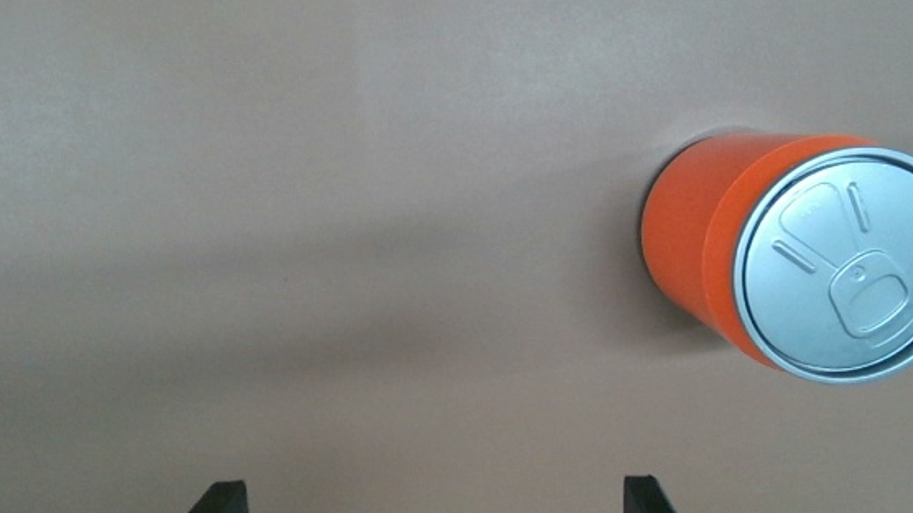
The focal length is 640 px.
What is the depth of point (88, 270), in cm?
62.6
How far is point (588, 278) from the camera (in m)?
0.64
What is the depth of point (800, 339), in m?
0.44
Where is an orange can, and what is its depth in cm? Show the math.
Pixel: (821, 249)
Edge pixels: (767, 364), (843, 135)
Apparent size = √((843 − 767)² + (364 − 135)²) = 241 px
True size ≈ 16.5 cm
Depth = focal length × true size / apparent size = 640 × 16.5 / 241 = 43.8 cm
